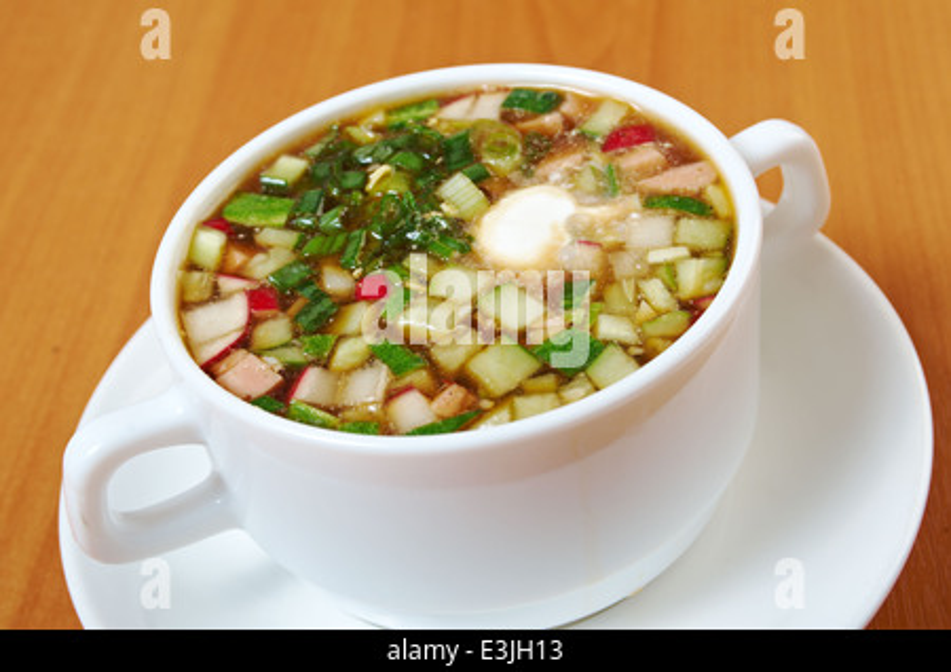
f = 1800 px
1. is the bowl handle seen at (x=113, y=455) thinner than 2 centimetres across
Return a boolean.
False
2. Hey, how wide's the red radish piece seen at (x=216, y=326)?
1.0 centimetres.
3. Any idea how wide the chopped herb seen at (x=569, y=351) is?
0.8 centimetres.
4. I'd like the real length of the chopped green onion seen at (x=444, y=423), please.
1.3 centimetres.
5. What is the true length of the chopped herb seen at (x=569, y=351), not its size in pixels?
1.3 centimetres.
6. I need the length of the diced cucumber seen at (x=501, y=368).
1.4 centimetres.
